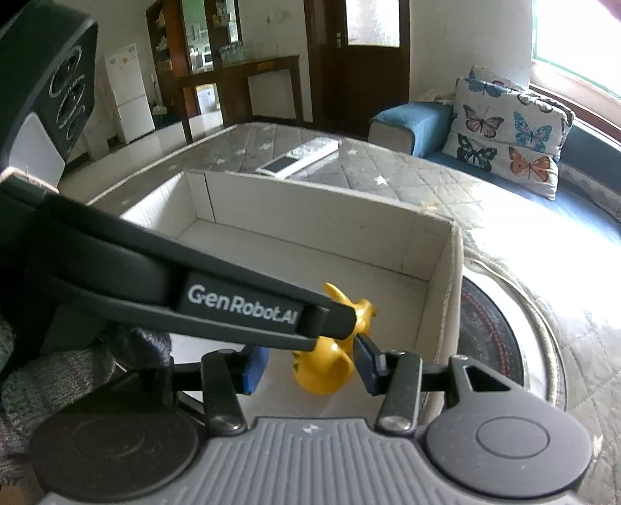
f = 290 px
Question: I'd like the distance from the camera to the spot at pixel (400, 386). Tell me briefly.
Answer: About 71 millimeters.

Question: How far into the scene is the spot at pixel (440, 78), counting from the camera? Answer in a sentence.
Answer: I'd say 1382 millimeters.

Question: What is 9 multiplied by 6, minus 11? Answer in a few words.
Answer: It is 43

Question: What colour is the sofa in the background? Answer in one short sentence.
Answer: The sofa is blue.

Question: the spot at pixel (327, 117) or the spot at pixel (521, 245) nearer to camera
Answer in a sentence.
Answer: It's the spot at pixel (521, 245).

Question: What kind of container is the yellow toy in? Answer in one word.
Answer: Box

Question: Estimate the depth separation of the spot at pixel (501, 334) relative to the spot at pixel (330, 361). Answer in a sentence.
Answer: The spot at pixel (501, 334) sits 50 millimeters further back.

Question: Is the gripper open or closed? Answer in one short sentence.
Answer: The gripper is open.

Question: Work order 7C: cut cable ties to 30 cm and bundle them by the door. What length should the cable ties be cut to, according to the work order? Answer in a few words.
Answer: 30 cm

